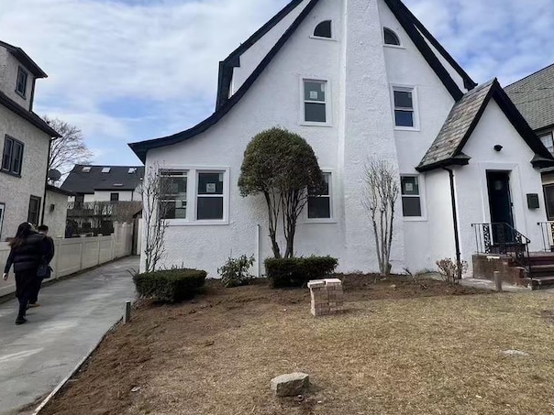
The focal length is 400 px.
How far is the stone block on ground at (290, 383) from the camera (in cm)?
379.1
